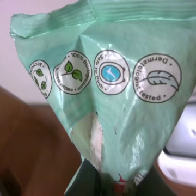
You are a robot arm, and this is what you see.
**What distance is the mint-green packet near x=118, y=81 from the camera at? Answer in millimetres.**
The depth is 65 mm.

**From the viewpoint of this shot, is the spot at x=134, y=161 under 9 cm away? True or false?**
true

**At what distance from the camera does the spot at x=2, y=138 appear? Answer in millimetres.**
Maybe 731 mm.

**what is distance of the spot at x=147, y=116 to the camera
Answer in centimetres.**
The depth is 6.4 cm.

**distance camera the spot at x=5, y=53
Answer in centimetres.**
About 52.9 cm from the camera.

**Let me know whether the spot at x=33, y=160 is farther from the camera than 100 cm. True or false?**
false

